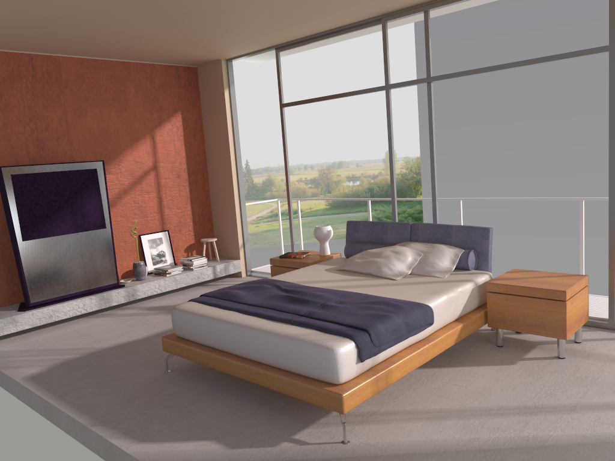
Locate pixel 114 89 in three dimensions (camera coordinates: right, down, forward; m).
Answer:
(-2.53, -1.85, 6.98)

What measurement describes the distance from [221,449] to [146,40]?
4712mm

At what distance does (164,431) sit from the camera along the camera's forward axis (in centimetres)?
348

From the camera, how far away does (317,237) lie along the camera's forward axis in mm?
6080

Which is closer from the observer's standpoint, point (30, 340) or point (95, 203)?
point (30, 340)

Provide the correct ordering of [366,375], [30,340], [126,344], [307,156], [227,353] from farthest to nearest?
[307,156] → [30,340] → [126,344] → [227,353] → [366,375]

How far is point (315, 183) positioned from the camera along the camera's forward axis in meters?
25.0

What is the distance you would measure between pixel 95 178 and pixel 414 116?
2079 centimetres

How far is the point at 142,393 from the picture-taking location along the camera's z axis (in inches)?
162

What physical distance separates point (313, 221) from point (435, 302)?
2120 cm

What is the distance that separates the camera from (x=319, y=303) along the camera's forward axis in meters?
3.96

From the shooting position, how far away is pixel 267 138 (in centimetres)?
2442

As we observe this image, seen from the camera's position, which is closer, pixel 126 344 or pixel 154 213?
pixel 126 344

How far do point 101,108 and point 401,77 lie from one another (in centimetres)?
2012

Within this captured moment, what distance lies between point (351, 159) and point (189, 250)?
17.9 meters

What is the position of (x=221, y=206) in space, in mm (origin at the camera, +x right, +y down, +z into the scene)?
(-1288, -357, 8014)

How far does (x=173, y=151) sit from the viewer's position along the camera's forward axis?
767 centimetres

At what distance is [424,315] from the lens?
12.5 ft

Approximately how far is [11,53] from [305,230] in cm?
1950

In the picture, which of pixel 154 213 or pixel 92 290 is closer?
pixel 92 290

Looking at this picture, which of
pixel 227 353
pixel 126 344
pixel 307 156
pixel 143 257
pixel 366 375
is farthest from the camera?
pixel 307 156

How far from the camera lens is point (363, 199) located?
23.8 ft

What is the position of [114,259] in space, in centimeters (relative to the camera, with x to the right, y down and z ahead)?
(-238, 36, 658)
